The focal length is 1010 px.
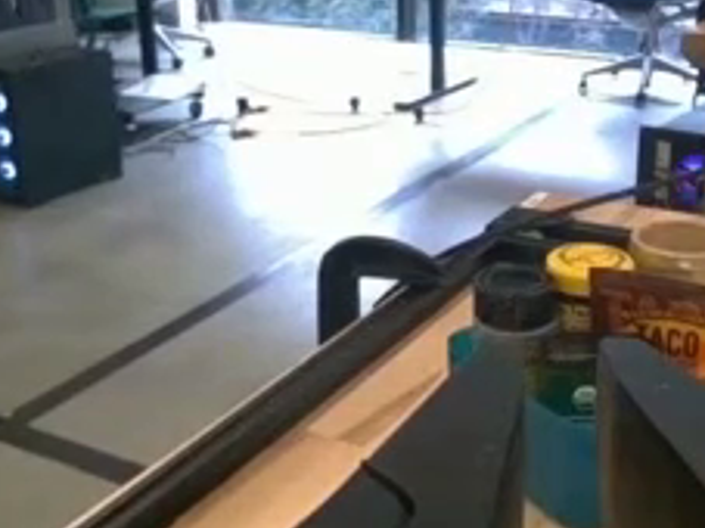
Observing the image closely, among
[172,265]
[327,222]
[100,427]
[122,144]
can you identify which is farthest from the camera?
[122,144]

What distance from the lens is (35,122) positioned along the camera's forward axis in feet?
12.177

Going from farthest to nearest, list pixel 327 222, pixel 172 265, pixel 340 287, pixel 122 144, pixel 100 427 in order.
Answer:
1. pixel 122 144
2. pixel 327 222
3. pixel 172 265
4. pixel 100 427
5. pixel 340 287

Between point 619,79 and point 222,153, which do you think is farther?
point 619,79

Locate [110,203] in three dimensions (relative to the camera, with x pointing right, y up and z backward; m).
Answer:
(-0.866, 0.225, -3.789)

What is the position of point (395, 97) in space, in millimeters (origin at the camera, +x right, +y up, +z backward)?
(228, 834, -5026)

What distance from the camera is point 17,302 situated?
299.0 cm

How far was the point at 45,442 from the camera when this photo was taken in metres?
2.277

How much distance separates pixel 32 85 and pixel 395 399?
3.310 m

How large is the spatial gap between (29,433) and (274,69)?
3.465 meters

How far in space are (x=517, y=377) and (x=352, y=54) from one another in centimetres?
556.4

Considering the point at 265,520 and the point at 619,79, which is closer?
the point at 265,520

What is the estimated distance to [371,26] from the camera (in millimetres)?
5595

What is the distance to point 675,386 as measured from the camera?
0.089m

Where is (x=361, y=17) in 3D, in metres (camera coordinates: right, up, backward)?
(0.063, 1.385, -5.614)

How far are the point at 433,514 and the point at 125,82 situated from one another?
5.308 m

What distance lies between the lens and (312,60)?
18.128 feet

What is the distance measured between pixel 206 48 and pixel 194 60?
0.257 metres

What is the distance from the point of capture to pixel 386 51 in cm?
550.7

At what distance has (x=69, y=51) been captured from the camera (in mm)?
3844

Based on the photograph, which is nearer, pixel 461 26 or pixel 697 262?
pixel 697 262

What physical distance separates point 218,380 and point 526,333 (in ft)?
6.709

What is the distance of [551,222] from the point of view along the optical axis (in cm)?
88.3
